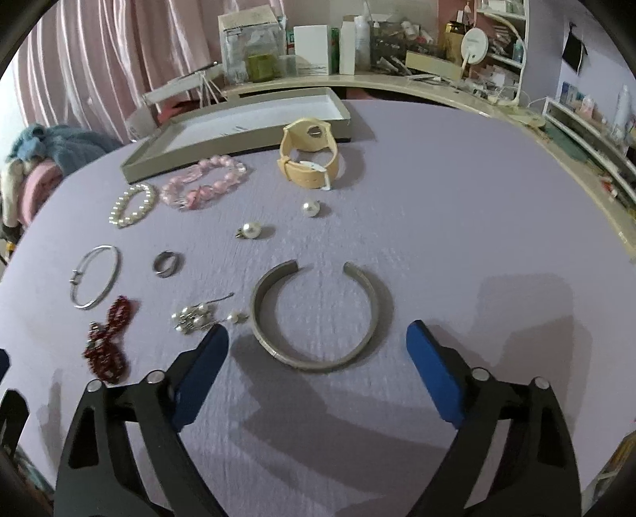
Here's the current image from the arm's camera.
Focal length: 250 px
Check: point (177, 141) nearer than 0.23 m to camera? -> No.
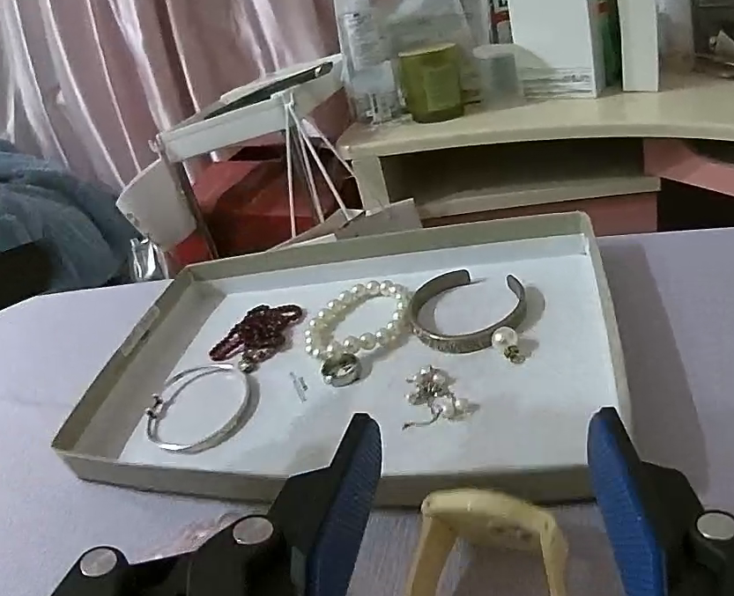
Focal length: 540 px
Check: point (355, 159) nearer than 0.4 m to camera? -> No.
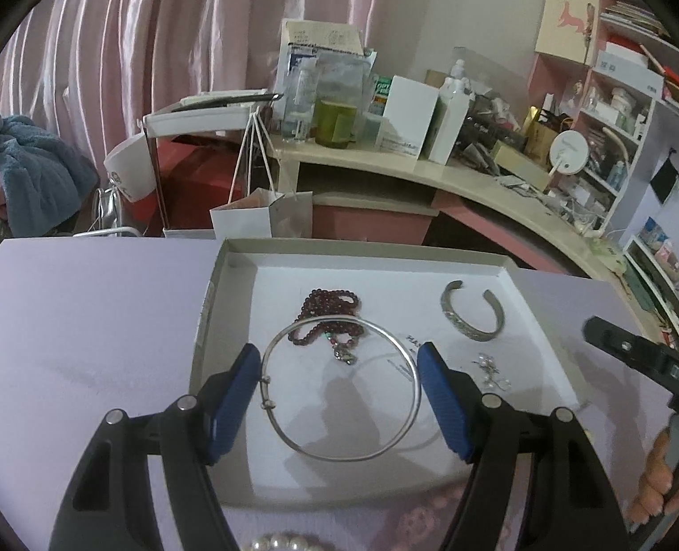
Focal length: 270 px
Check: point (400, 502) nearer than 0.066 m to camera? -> No.
